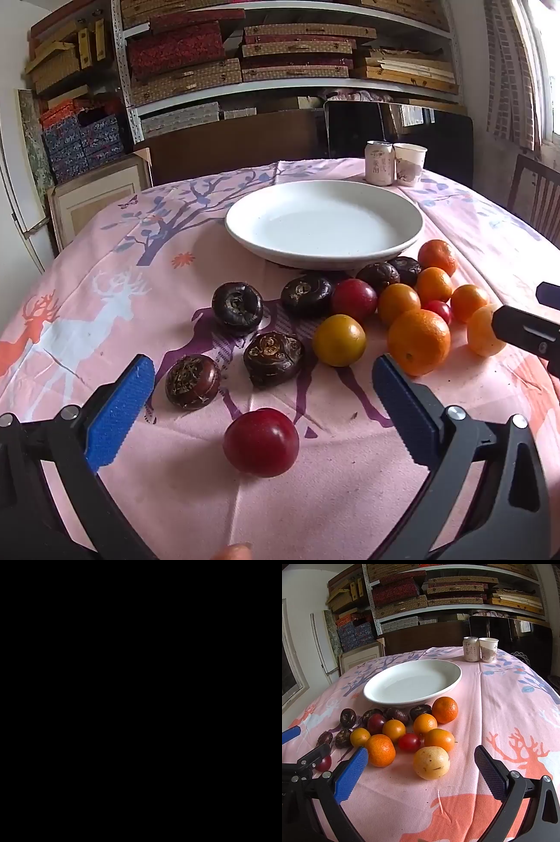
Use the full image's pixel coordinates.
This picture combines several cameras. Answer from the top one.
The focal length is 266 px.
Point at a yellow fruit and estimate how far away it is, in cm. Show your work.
Pixel: (339, 340)
Endpoints: (320, 361), (358, 323)
Size in pixels = √((358 - 320)² + (361 - 323)²) = 54 px
True size ≈ 3.7 cm
Depth = focal length · true size / size in pixels = 266 · 3.7 / 54 = 18.2 cm
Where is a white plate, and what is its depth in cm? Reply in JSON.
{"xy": [324, 224], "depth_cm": 35.1}
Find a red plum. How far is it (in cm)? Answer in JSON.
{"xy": [261, 442], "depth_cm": 10.8}
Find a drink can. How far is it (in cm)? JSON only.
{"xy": [378, 162], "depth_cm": 45.7}
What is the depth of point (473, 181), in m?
1.16
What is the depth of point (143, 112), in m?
1.00
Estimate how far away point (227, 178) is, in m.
0.60
